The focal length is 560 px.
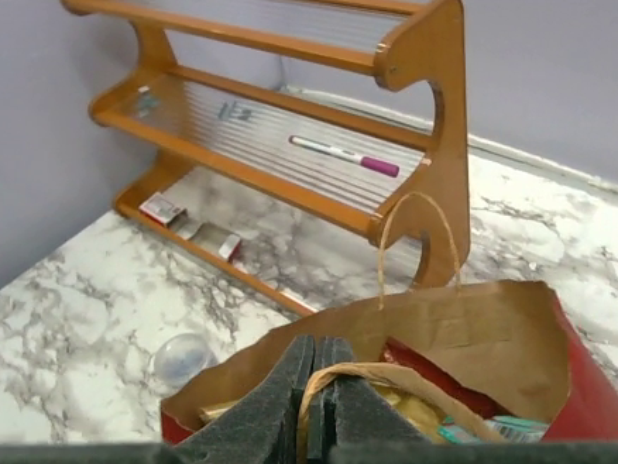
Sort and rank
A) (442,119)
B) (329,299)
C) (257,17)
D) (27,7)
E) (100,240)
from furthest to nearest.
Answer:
(100,240), (27,7), (329,299), (257,17), (442,119)

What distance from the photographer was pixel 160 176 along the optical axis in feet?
2.873

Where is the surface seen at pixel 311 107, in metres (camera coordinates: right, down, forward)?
(0.003, -0.141, 0.651)

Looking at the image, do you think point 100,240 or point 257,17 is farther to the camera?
point 100,240

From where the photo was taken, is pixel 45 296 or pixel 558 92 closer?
pixel 558 92

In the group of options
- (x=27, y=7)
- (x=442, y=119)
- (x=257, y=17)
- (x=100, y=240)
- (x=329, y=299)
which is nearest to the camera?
(x=442, y=119)

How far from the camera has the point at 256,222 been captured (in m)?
0.780

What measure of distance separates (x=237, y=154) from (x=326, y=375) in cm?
54.0

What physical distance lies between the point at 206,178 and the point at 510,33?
0.480m

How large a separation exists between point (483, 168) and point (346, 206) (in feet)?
1.065

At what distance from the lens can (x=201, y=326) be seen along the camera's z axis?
2.181ft

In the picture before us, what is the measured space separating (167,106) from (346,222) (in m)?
0.364

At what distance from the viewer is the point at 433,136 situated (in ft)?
1.650

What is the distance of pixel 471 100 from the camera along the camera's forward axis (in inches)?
30.74

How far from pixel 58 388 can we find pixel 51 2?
1.615ft

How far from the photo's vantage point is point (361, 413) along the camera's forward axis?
3.46 inches

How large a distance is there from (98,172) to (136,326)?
0.307 metres

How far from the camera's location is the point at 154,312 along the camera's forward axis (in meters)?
0.699

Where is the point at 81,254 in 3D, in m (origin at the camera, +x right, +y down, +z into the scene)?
(-0.328, 0.034, 0.822)

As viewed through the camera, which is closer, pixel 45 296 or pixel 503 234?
pixel 503 234

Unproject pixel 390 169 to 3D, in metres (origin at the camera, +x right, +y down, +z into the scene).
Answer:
(0.078, -0.059, 0.533)

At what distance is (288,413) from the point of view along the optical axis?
8.9cm

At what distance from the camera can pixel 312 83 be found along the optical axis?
1035mm
